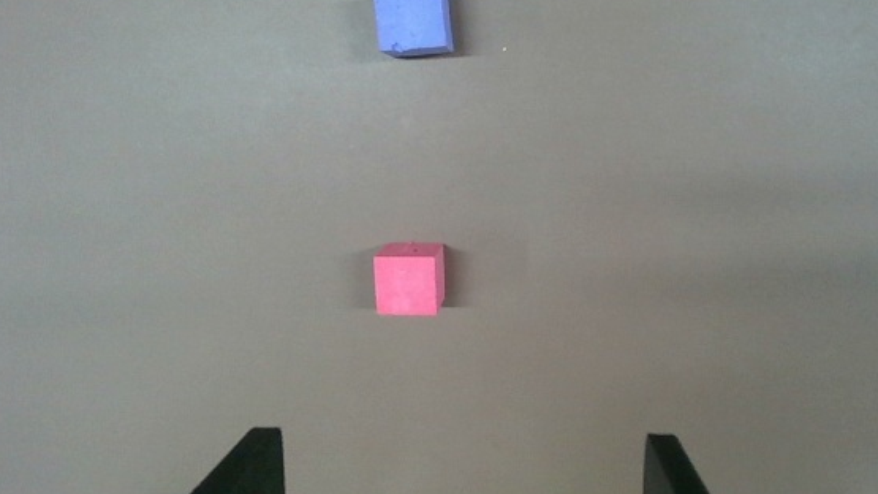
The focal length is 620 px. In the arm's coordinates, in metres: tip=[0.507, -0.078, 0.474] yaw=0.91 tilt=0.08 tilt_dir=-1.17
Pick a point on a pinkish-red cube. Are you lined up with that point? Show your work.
Pinkish-red cube: at (408, 268)
Going straight down, the gripper lands at: (511, 223)
Gap right in the image ≈ -0.098 m
Gap up in the image ≈ -0.034 m
Image right, in the arm's axes = (cos(yaw), sin(yaw)) = (cos(0.91), sin(0.91)) = (0.614, 0.790)
Image up, in the arm's axes = (-sin(yaw), cos(yaw)) = (-0.790, 0.614)
Move = gap right × image right + gap up × image up = -0.098 × (0.614, 0.790) + (-0.034) × (-0.790, 0.614) = (-0.033, -0.098) m
Goal = tip + move = (0.507, -0.078) + (-0.033, -0.098) = (0.474, -0.176) m
Length of the move = √((-0.033)² + (-0.098)²) = 0.103 m
Lined up (within 0.02 m)? 0.103 ≥ 0.02, so no
